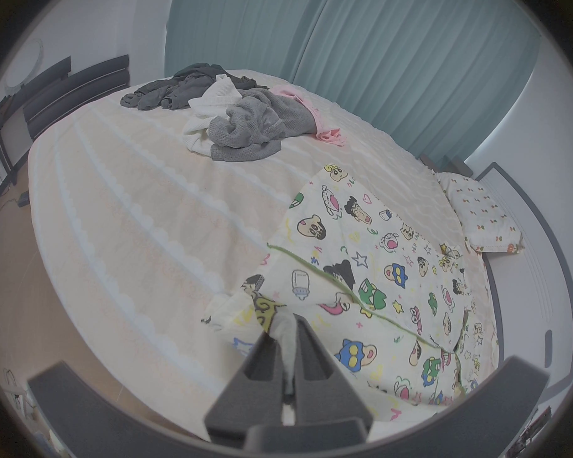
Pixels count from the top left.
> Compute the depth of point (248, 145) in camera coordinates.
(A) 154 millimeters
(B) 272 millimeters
B
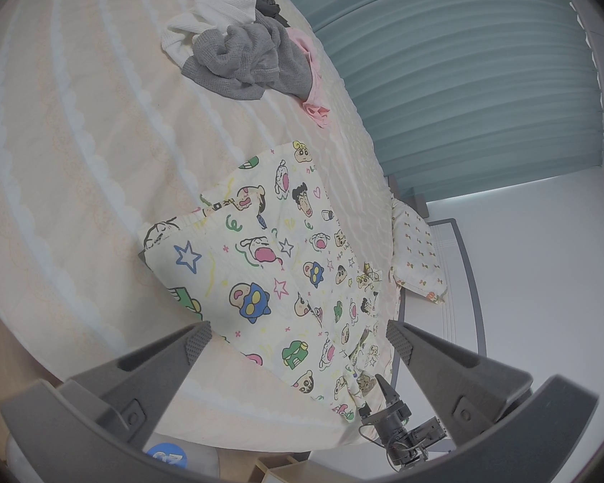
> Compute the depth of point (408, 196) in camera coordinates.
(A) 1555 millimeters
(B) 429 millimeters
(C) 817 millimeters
A
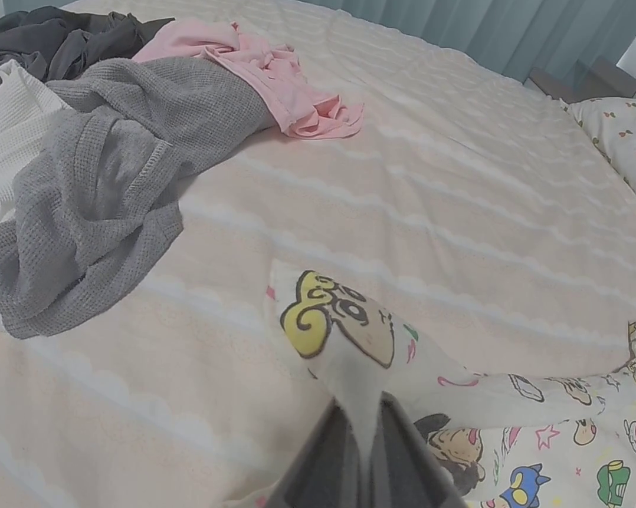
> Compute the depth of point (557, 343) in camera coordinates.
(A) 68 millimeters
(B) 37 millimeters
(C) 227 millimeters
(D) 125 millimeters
C
